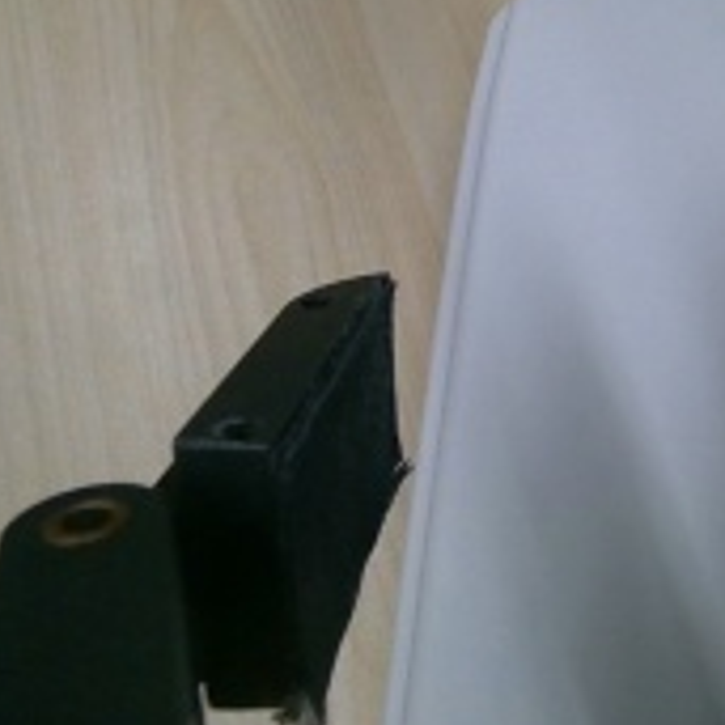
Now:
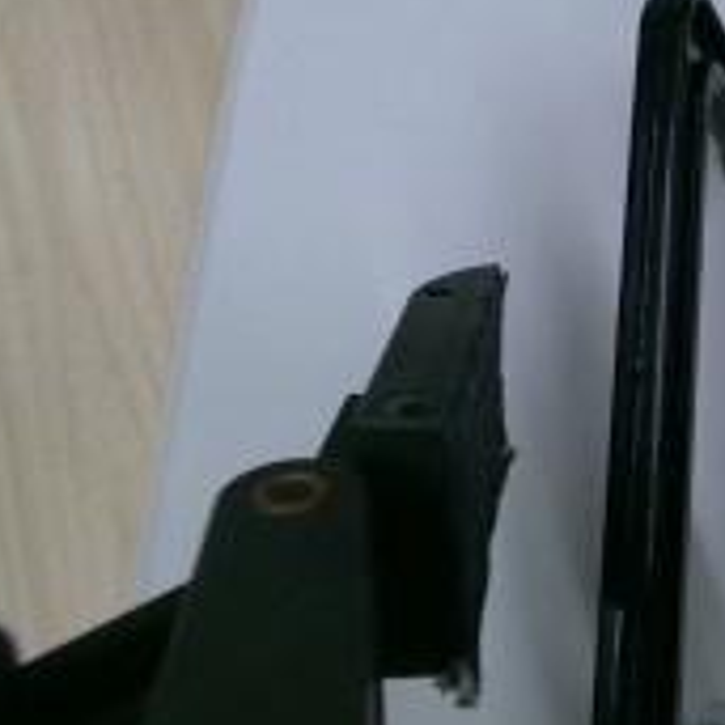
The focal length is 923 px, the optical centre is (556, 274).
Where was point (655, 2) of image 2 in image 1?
out of view
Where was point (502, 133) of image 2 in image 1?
[710, 284]
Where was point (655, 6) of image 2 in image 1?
out of view
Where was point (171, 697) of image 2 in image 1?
on the gripper
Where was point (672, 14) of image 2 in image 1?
out of view
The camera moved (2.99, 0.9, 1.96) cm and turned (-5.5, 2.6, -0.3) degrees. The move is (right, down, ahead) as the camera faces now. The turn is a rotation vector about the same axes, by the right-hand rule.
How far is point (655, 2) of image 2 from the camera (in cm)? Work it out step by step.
In image 1: out of view, so can't triangulate
Depth ~ 11.4 cm
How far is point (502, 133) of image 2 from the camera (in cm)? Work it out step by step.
In image 1: (710, 284)
Lens distortion: small
Without the rotation = (710, 284) rotated by (5.5, -2.6, 0.3) degrees = (668, 196)
Disparity in x = 668 - 502 = 166 px
Pixels from centre = 668 - 556 = 112 px
Depth = (focal length * move right - pixels from centre * move ahead) / disparity = (923 * 2.99 - 112 * 1.96) / 166 = (2759.77 - 219.52) / 166 = 2540.25 / 166 = 15.3 cm
